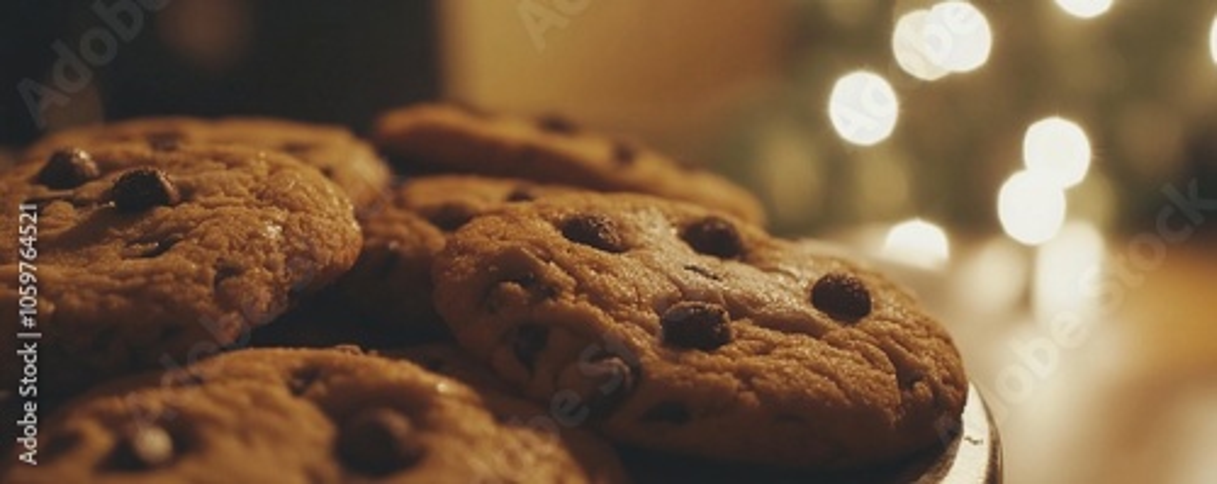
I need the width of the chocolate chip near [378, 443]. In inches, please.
0.4
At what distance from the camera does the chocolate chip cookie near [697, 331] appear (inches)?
10.5
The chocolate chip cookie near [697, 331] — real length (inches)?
3.1
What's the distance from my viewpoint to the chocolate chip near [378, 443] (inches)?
9.6
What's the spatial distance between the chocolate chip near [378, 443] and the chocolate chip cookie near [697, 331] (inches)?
2.0
